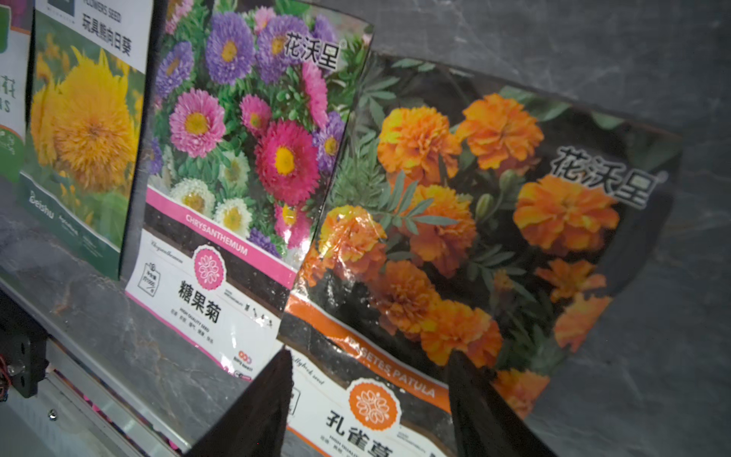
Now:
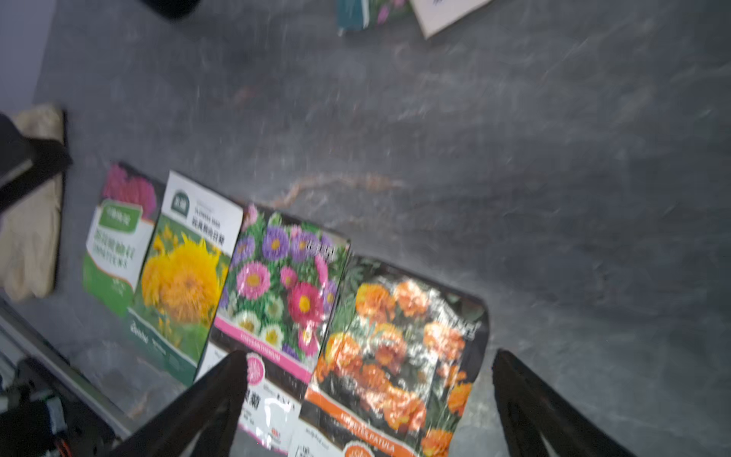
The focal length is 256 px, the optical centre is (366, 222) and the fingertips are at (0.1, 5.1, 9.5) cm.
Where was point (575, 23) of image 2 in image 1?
out of view
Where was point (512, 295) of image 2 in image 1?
[715, 110]
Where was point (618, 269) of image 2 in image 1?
out of view
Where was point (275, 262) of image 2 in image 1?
[230, 86]
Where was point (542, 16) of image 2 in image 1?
out of view
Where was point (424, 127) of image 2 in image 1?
out of view
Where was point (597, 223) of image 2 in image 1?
out of view
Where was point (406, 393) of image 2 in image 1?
[466, 309]
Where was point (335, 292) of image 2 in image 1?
[341, 133]
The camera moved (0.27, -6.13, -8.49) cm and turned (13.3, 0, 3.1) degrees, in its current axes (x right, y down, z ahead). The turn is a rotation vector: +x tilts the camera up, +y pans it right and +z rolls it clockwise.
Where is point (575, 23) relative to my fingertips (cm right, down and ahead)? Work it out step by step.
In image 1: out of view, so can't triangulate
Estimated depth ≈ 16.4 cm
Right of the camera ≈ 13.4 cm
Down from the camera ≈ -11.9 cm
From the fingertips = (right, down, depth) - fingertips = (13.4, -11.9, 16.4) - (0.1, 5.1, 9.5) = (13.3, -17.0, 6.9) cm
Between the fingers? no
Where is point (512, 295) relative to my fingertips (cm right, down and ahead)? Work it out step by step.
In image 1: (715, 110)
Lens distortion: small
Without the rotation = (715, 110) rotated by (-13.3, 0, -3.1) degrees = (684, 159)
Disparity in x = 684 - 512 = 172 px
Pixels from centre = 684 - 366 = 318 px
Depth = (focal length · move right - pixels from centre · move ahead) / disparity = (256 · 0.27 - 318 · (-8.49)) / 172 = (69.12 - (-2699.82)) / 172 = 2768.94 / 172 = 16.1 cm
Right of the camera ≈ 9.1 cm
Down from the camera ≈ 4.3 cm
From the fingertips = (right, down, depth) - fingertips = (9.1, 4.3, 16.1) - (0.1, 5.1, 9.5) = (9.0, -0.8, 6.6) cm
Between the fingers? no
